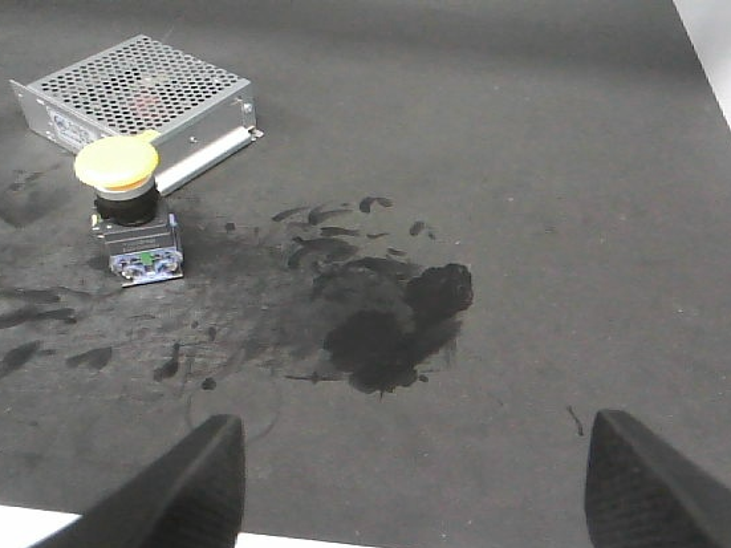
- Would a 0.1 m advance of the TCP along its approach vector fall short of the yellow-capped push-button? Reply YES or NO.
- YES
- How far across, left or right, is the yellow-capped push-button from the jaws? Tell me briefly.
- Around 0.14 m to the left.
